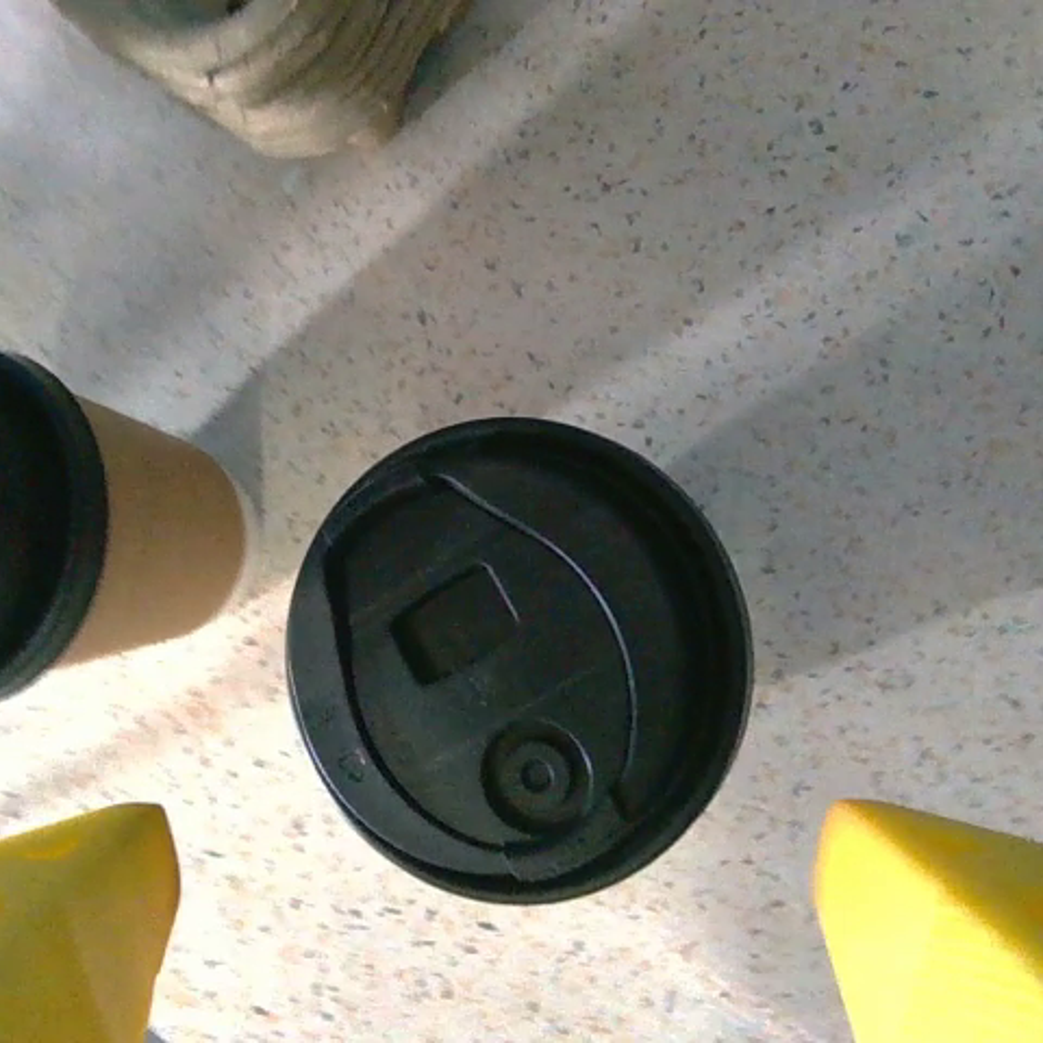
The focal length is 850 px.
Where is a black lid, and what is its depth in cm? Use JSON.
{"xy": [518, 635], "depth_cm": 14.2}
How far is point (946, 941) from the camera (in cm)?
6.9
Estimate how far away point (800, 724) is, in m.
0.222
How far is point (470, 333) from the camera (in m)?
0.261
